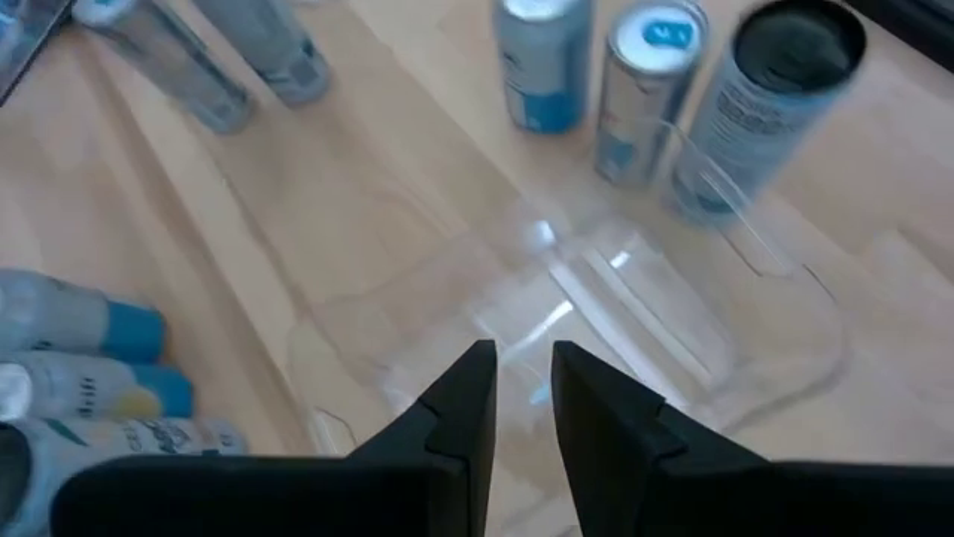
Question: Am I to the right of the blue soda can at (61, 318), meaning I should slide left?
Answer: yes

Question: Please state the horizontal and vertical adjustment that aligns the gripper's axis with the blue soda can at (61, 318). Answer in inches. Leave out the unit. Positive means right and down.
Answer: [-11.1, 3.2]

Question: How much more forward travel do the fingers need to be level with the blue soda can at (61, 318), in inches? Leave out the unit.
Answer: 7.3

